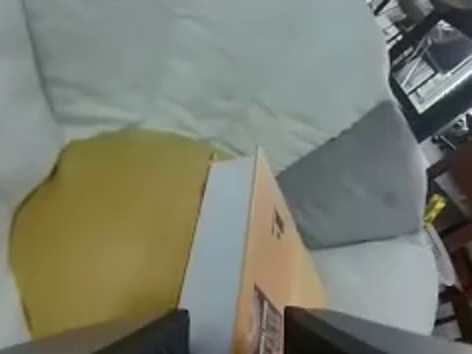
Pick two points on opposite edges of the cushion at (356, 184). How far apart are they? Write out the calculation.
Actual size: about 19.3 cm
Endpoints: (333, 138), (383, 238)
Apparent size = sqrt((383 - 333)^2 + (238 - 138)^2) = 112 px
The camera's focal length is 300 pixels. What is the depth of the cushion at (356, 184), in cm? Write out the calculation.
Depth = focal length * actual size / apparent size = 300 * 19.3 / 112 = 51.7 cm
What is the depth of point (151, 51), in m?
0.344
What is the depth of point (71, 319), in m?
0.185
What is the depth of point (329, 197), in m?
0.485
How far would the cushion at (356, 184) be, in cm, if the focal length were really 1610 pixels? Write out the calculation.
Depth = focal length * actual size / apparent size = 1610 * 19.3 / 112 = 277.4 cm
